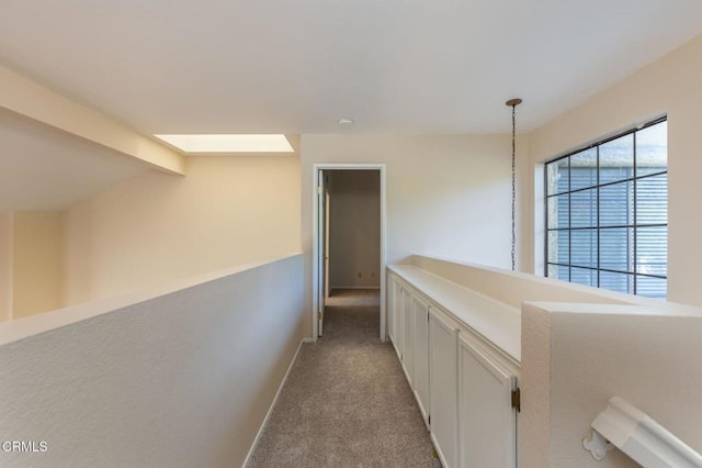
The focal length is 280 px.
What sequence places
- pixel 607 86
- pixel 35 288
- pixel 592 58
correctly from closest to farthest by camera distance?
pixel 592 58 → pixel 607 86 → pixel 35 288

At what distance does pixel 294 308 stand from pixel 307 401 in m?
0.95

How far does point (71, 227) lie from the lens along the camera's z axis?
14.6ft

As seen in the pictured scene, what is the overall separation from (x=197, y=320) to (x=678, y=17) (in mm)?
3026

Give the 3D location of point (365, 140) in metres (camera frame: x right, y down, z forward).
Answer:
(0.19, -1.19, 3.49)

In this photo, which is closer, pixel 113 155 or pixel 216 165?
pixel 113 155

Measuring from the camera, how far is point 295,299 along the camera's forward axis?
115 inches

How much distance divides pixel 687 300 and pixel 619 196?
1070 mm

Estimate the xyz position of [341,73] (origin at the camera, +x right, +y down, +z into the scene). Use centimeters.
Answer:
(-7, -127, 217)

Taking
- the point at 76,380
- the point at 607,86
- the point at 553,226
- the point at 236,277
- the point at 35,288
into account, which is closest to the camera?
the point at 76,380

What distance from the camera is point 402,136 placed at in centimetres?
352

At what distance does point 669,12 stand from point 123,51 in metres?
3.41

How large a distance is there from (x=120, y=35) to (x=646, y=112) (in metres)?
3.75

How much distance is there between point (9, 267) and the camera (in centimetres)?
389

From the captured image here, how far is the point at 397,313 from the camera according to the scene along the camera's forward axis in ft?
8.99

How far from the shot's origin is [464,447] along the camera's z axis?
3.84 ft

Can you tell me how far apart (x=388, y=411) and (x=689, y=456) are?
172cm

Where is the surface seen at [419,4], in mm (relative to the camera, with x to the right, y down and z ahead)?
(382, -1275, 1534)

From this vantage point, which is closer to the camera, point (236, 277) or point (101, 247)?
point (236, 277)

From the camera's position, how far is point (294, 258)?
288 cm

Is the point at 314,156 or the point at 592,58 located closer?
the point at 592,58

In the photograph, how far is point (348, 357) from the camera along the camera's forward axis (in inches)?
112

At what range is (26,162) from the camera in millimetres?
2969
